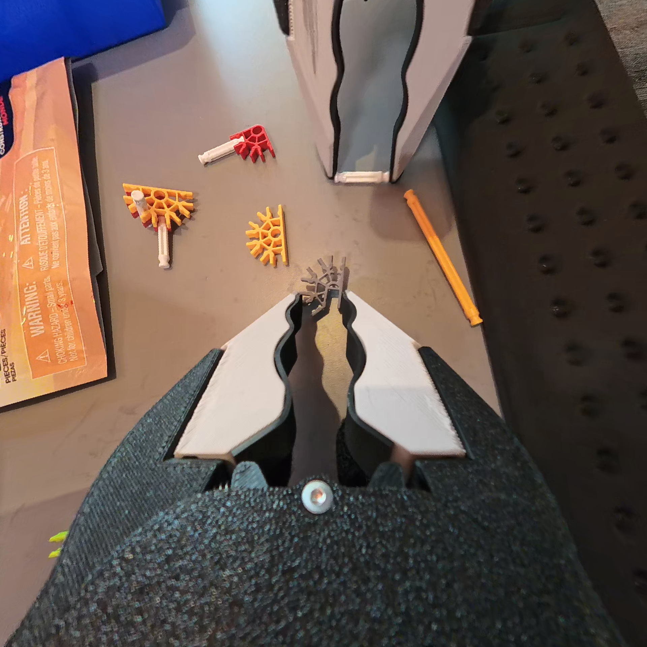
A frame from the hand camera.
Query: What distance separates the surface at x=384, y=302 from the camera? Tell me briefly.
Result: 156 mm from the camera.
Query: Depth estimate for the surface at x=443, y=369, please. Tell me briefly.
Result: Estimated at 86 mm.
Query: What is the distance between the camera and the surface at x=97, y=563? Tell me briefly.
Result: Somewhere near 46 mm.
